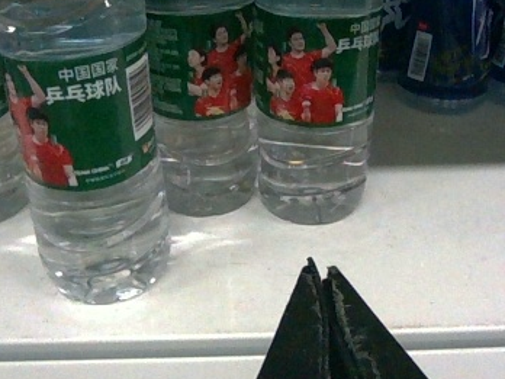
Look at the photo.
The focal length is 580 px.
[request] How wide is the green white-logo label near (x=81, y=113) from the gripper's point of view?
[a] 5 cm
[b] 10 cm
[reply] [a] 5 cm
